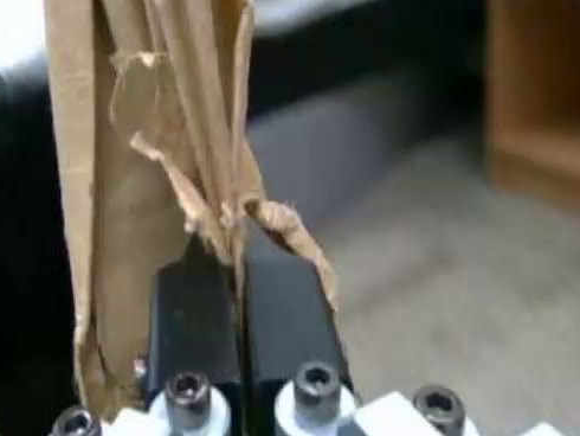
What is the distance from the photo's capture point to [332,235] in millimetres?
1034

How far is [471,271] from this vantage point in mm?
921

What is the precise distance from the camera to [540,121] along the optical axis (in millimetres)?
1137

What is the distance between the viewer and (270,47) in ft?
2.861

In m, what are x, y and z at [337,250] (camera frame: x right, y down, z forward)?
(0.073, 0.039, 0.991)

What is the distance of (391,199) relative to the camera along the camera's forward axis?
3.660 ft

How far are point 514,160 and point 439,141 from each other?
0.728ft

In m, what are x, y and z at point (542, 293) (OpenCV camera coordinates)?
(0.337, 0.075, 0.869)

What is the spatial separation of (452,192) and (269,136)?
376 millimetres

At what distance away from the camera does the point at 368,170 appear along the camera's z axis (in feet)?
3.758

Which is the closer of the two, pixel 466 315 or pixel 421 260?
pixel 466 315

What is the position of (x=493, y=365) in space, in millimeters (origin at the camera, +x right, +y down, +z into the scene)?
(238, 132, 762)

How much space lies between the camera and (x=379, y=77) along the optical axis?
1122mm

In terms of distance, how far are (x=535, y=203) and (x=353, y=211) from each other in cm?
29.5

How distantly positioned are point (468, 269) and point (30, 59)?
661 mm

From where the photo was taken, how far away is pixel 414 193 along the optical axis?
1124mm

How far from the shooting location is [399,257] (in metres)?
0.962

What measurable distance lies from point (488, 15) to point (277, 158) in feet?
1.396

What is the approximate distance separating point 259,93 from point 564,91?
60.0cm
